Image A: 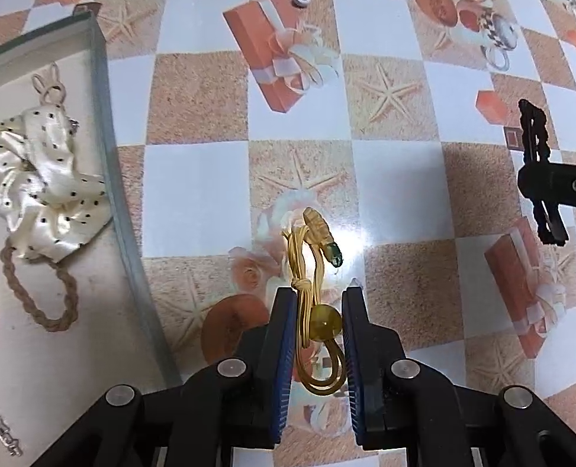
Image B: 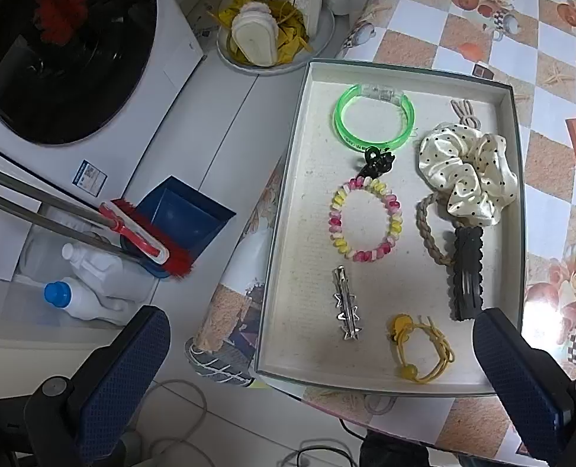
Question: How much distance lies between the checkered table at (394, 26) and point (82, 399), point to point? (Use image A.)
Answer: 33.3 centimeters

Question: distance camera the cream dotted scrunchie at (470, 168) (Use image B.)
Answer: 27.9 centimeters

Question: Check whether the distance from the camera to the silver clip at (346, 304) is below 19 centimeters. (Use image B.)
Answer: no

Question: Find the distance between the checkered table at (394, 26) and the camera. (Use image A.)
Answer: 23.9 centimeters

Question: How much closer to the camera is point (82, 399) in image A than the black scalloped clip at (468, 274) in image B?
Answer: 10.7 centimeters

